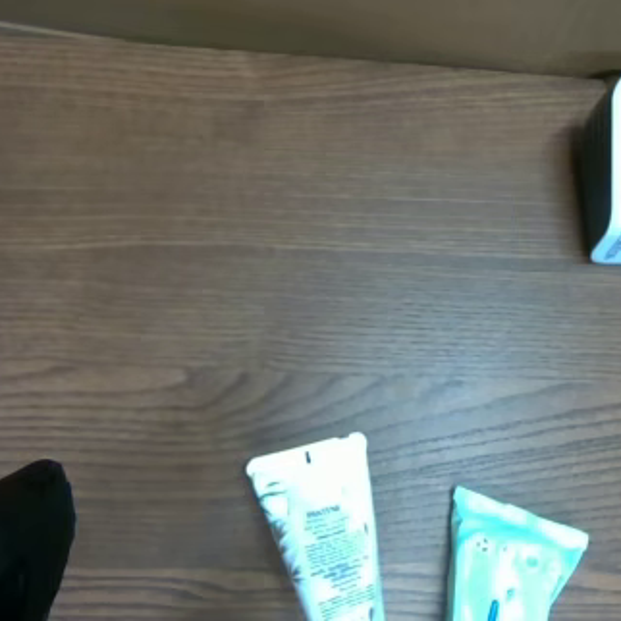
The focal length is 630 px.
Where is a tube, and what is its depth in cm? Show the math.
Position in the image: (313, 477)
Edge pixels: (274, 537), (376, 525)
Size in pixels = √((376 − 274)² + (537 − 525)²) = 103 px
Real size ≈ 6.1 cm
Depth = focal length × real size ÷ size in pixels = 630 × 6.1 ÷ 103 = 37.3 cm
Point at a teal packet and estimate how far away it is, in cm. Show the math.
Position in the image: (517, 552)
Edge pixels: (454, 553), (579, 558)
Size in pixels = √((579 − 454)² + (558 − 553)²) = 125 px
Real size ≈ 8.1 cm
Depth = focal length × real size ÷ size in pixels = 630 × 8.1 ÷ 125 = 40.8 cm
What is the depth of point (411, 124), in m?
0.50
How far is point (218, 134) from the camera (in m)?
0.47
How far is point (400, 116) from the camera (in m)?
0.50
